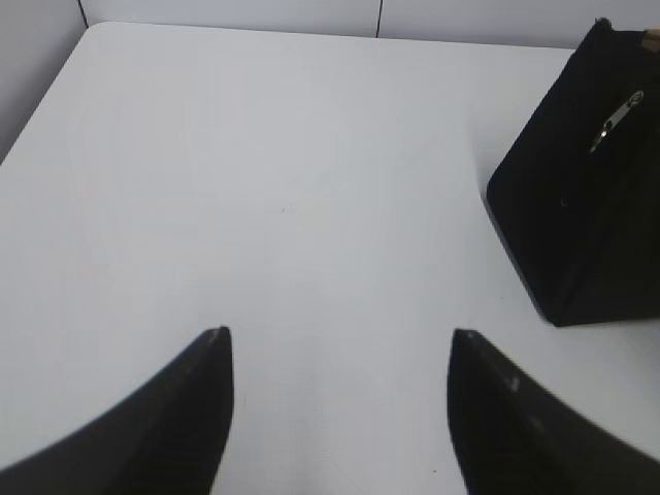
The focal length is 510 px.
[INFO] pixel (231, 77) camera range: 61.2 cm
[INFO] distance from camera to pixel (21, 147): 50.2 cm
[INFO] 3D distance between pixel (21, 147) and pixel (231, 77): 23.8 cm
